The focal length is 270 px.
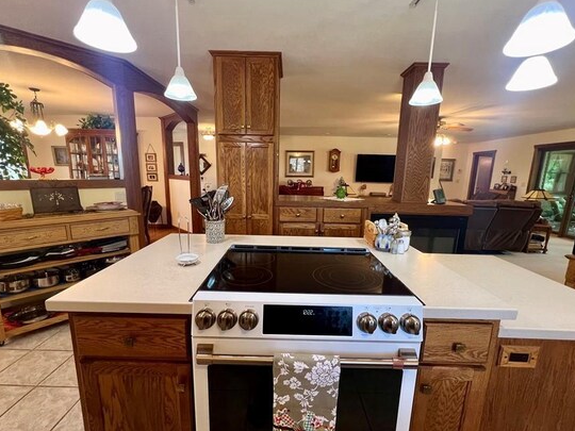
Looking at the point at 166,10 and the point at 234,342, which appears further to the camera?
the point at 166,10

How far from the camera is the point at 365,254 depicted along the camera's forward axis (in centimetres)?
147

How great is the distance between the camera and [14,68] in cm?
307

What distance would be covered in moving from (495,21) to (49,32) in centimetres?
330

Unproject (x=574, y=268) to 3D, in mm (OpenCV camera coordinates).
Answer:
(2671, 502, 2457)

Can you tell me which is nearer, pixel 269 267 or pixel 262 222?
pixel 269 267

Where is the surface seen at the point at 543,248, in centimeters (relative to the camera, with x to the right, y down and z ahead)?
(449, 59, 465)

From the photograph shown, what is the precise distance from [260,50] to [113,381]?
254 cm

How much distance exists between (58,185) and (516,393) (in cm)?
330

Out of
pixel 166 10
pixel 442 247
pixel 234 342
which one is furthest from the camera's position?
pixel 442 247

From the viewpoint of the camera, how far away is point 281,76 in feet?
9.52

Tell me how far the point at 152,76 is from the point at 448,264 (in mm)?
3449

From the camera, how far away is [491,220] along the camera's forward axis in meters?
4.12

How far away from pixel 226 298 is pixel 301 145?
7.41 m

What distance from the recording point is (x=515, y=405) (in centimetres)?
97

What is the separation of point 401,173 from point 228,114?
1.79m

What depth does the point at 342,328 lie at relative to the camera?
886mm

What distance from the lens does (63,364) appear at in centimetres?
182

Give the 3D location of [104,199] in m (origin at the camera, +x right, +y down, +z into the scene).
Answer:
(-1.84, -0.15, 2.74)

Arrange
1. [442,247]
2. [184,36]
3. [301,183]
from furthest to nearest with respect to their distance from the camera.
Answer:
[301,183] > [442,247] > [184,36]

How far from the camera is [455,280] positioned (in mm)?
1110

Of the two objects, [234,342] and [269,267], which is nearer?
[234,342]

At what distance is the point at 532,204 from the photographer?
407cm
